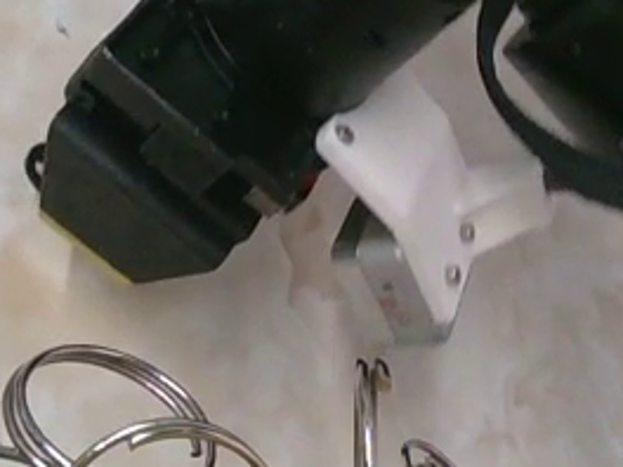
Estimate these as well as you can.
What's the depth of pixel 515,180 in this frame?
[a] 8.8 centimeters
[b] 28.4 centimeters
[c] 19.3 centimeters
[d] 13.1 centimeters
b
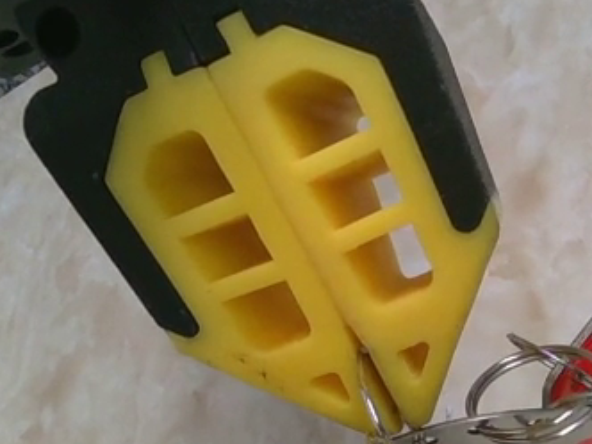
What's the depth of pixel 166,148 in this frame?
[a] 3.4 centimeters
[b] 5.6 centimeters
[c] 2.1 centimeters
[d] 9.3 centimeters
d
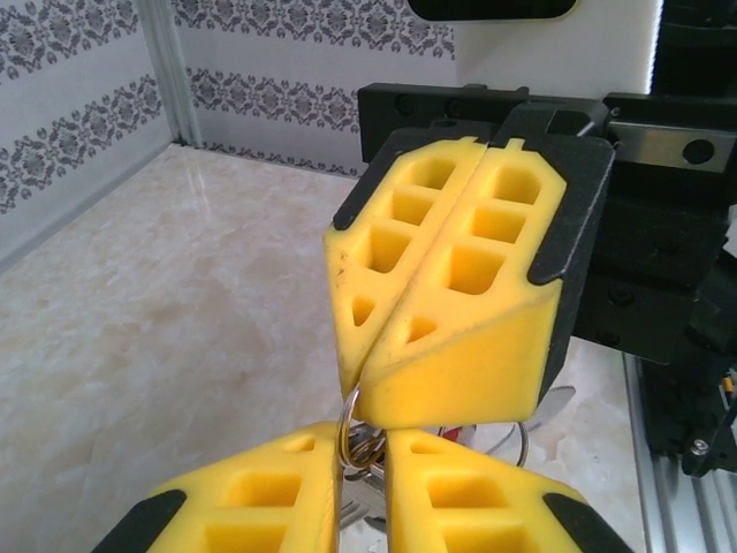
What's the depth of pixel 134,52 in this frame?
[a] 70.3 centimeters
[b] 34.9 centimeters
a
